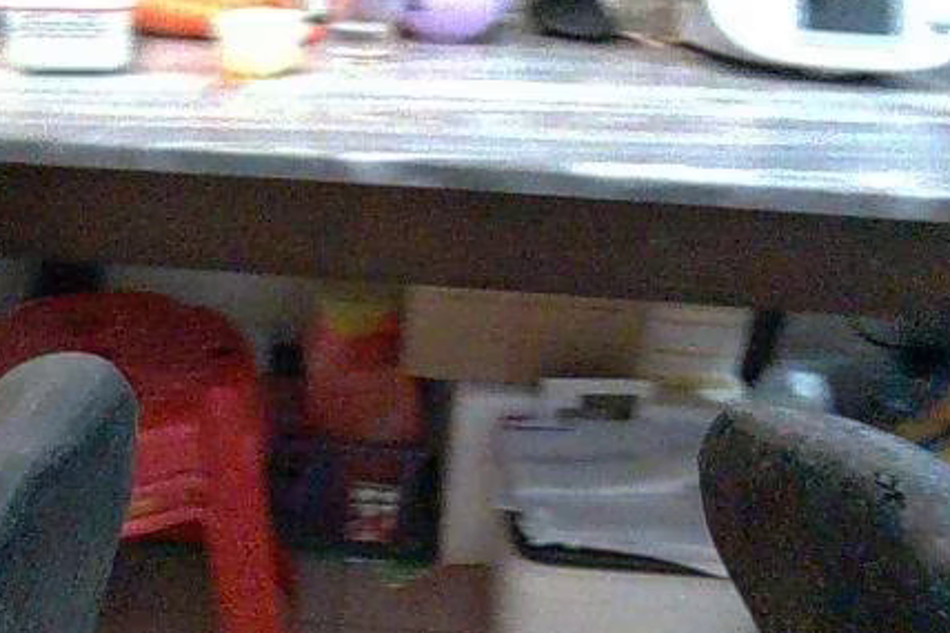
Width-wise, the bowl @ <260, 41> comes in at 0.075 metres.
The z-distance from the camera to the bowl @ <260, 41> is 0.747 metres.
